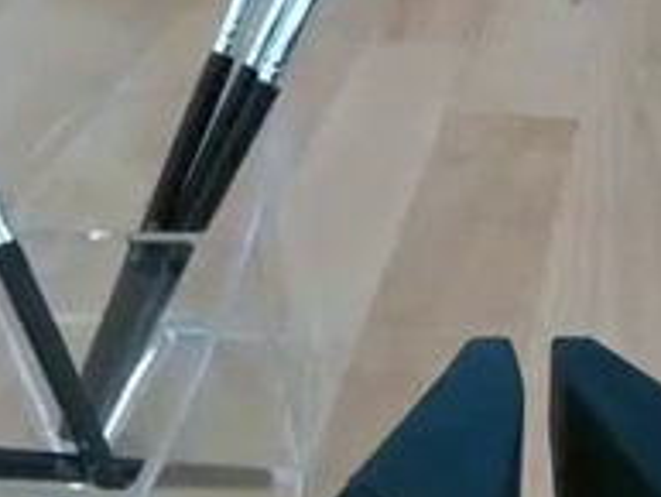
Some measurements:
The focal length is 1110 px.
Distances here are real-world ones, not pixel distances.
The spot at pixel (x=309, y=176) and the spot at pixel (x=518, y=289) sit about 102 mm from each other.
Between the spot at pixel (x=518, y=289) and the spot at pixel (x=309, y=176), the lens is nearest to the spot at pixel (x=518, y=289).
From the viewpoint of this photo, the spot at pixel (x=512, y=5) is 503 mm away.
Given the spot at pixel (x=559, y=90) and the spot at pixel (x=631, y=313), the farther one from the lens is the spot at pixel (x=559, y=90).
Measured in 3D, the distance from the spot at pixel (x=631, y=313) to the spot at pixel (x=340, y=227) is 106 mm.
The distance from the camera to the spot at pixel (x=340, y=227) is 384 mm.
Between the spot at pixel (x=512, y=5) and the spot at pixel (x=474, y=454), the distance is 449 mm.
